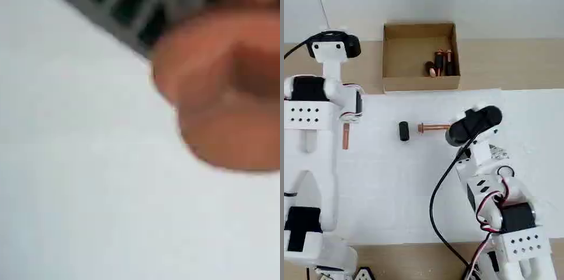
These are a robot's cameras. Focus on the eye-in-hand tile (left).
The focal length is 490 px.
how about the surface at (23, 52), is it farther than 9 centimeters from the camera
yes
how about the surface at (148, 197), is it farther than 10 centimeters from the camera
yes
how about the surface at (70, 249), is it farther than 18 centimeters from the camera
yes
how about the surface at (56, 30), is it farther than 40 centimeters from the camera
no
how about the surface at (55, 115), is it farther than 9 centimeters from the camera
yes
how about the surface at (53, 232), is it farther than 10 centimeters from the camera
yes
